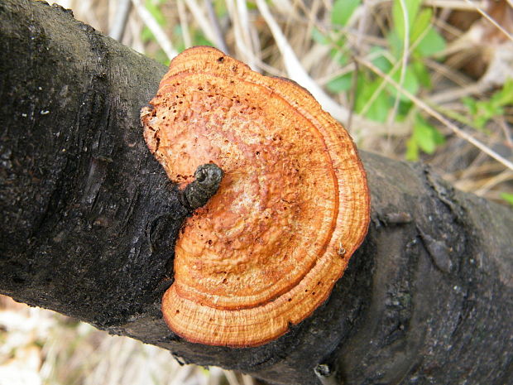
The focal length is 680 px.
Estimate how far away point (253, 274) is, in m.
0.165
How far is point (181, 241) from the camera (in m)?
0.168
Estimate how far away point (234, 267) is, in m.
0.165
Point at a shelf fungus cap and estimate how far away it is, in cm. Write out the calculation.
Pixel: (256, 199)
Edge pixels: (233, 60), (273, 338)
Apparent span = √((273 - 233)² + (338 - 60)²) = 281 px
Physical span ≈ 6.9 cm
Depth = focal length × physical span / apparent span = 680 × 6.9 / 281 = 16.7 cm
